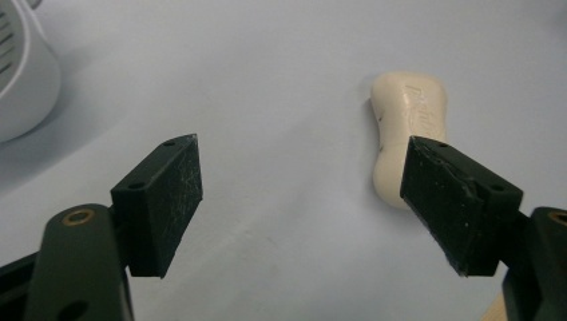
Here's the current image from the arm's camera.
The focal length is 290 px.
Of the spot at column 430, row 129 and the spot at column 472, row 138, the spot at column 472, row 138 is lower.
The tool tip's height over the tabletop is 7.9cm.
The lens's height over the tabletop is 17.7cm.
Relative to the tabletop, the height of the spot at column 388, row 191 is 1.8cm.
